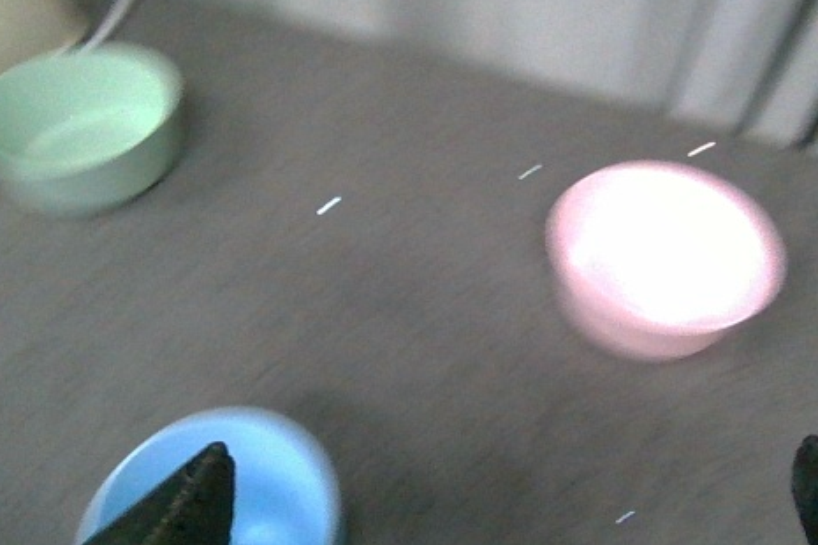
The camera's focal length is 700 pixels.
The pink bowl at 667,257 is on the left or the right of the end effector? right
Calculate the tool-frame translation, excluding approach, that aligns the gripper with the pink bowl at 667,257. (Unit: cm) 12.0 to the right / 12.0 down
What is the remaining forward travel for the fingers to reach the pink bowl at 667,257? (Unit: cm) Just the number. 30.6
